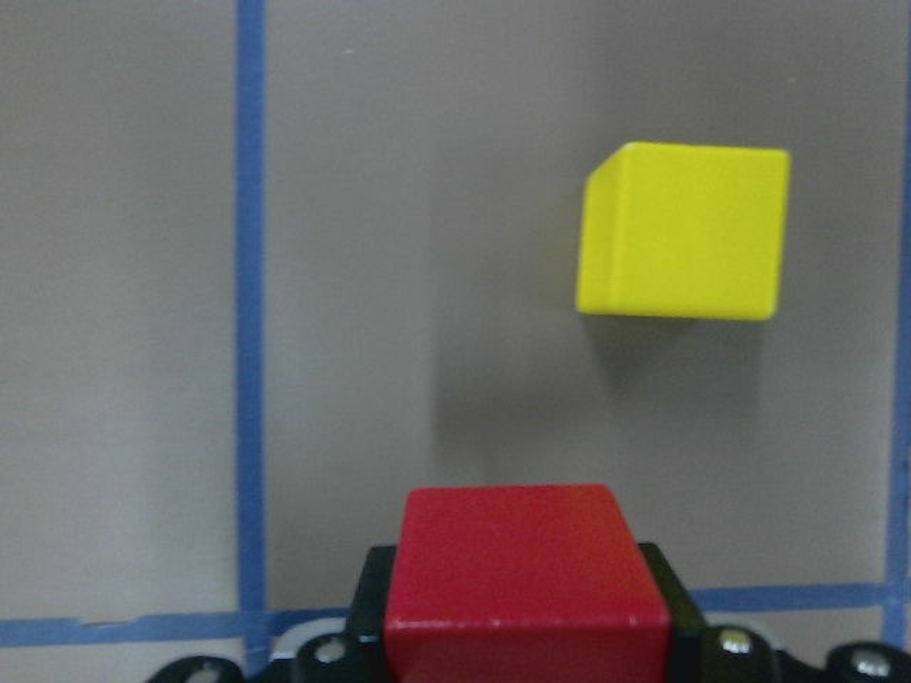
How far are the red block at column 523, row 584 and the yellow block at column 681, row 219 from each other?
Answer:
~119mm
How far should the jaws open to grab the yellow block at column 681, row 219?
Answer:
~62mm
